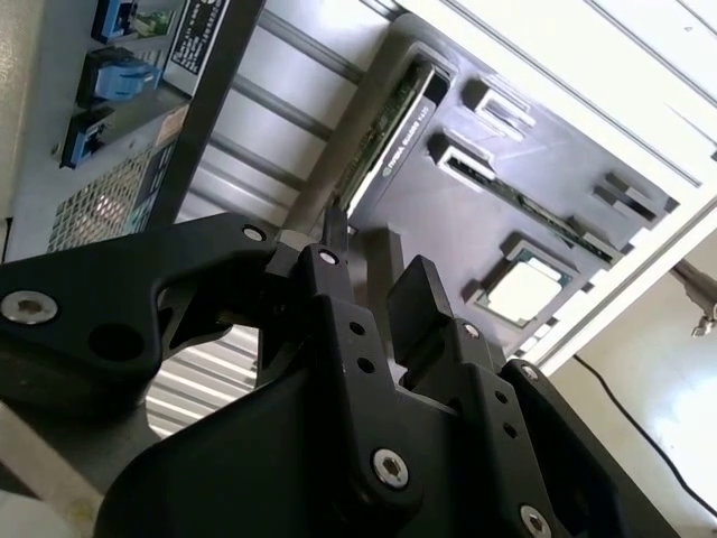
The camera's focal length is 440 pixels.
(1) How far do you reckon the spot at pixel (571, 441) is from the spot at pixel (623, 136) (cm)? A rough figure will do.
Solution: roughly 25 centimeters
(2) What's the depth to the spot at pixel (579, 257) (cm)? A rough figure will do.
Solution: roughly 32 centimeters
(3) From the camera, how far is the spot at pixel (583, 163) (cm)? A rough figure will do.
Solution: roughly 28 centimeters
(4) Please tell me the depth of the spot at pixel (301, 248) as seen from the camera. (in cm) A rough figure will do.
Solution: roughly 12 centimeters
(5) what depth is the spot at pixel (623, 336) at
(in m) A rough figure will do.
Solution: roughly 1.50 meters
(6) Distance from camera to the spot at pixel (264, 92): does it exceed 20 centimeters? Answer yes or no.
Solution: yes
